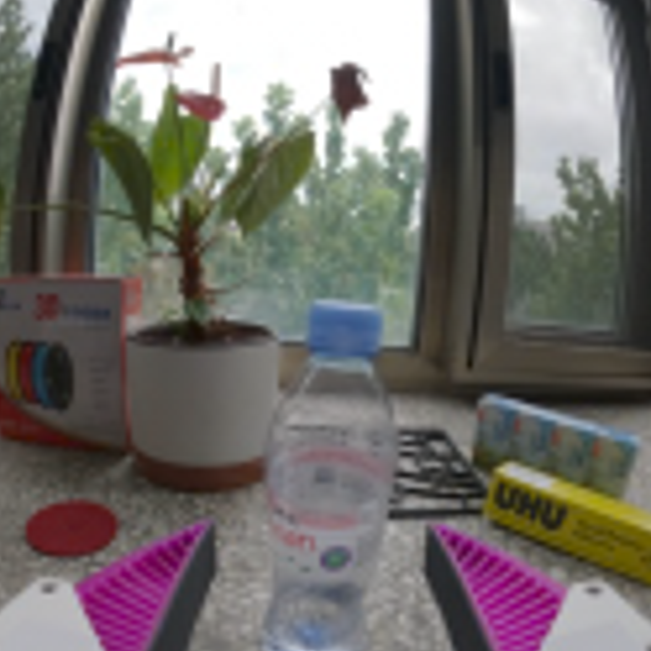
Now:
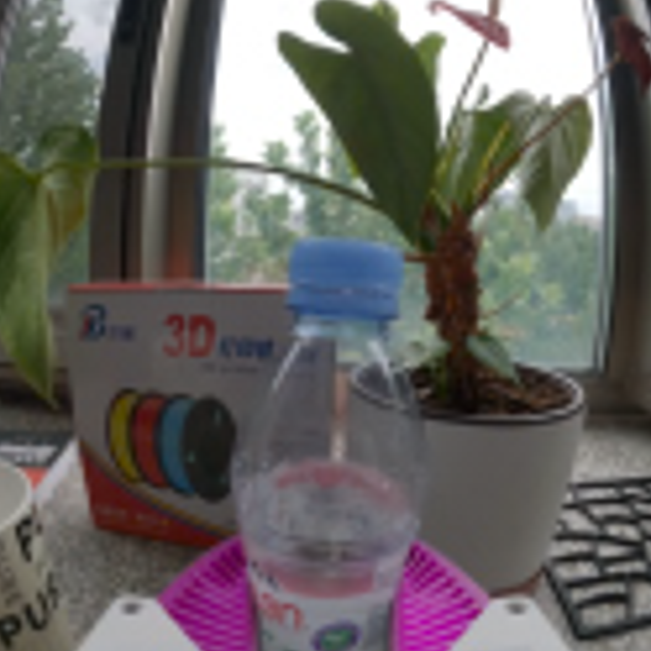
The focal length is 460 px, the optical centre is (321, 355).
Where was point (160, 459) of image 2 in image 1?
[32, 383]
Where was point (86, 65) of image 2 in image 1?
[15, 109]
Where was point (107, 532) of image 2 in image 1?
[5, 439]
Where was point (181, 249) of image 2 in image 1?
[76, 253]
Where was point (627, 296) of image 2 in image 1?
[437, 282]
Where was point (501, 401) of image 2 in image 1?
[219, 343]
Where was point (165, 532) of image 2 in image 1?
[37, 435]
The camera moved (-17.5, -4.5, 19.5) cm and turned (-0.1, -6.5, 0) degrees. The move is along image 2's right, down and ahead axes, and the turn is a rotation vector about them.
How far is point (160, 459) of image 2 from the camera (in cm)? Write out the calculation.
Match in image 1: (32, 383)
Lens distortion: too large to triangulate
Depth by eye ≈ 32.9 cm
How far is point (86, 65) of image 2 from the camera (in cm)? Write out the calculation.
Match in image 1: (15, 109)
Lens distortion: too large to triangulate
Depth by eye ≈ 56.0 cm
